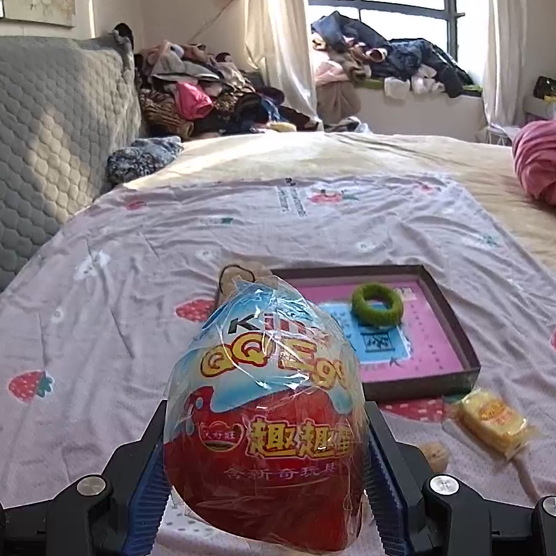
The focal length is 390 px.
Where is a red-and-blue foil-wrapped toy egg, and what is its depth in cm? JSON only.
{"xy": [265, 416], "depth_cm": 8.1}
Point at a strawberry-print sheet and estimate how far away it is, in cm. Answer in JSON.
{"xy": [58, 373], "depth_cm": 43.8}
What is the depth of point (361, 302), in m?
0.504
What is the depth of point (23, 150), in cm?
76.9
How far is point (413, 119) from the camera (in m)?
2.576
